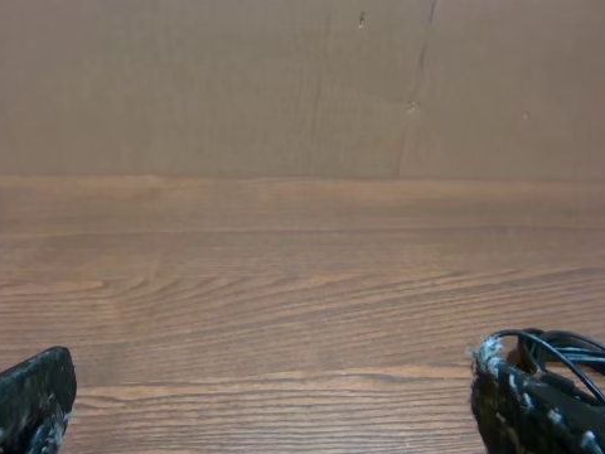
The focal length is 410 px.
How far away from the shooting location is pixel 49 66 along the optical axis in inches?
19.49

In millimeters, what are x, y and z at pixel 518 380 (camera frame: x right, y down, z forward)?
(43, 30, 83)

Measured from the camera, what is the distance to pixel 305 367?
0.311 meters

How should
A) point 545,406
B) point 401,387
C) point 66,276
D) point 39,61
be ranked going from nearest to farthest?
1. point 545,406
2. point 401,387
3. point 66,276
4. point 39,61

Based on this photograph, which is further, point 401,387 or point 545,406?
point 401,387

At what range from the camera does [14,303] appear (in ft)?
1.100

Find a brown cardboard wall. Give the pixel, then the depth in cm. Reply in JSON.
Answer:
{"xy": [279, 87], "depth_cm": 56.7}

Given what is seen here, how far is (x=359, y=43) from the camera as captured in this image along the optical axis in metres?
0.562

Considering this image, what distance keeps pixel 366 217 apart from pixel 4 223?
429mm

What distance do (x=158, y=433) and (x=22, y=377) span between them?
0.209 m

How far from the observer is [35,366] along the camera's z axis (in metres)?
0.078

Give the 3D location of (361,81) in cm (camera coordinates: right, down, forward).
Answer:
(8.3, -20.7, 58.7)

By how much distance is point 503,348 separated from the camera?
352 millimetres

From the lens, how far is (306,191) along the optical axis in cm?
59.2

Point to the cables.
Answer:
(599, 366)

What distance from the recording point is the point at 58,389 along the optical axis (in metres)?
0.086

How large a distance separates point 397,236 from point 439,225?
7.4cm

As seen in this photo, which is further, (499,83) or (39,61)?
(499,83)

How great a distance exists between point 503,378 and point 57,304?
35.9 cm
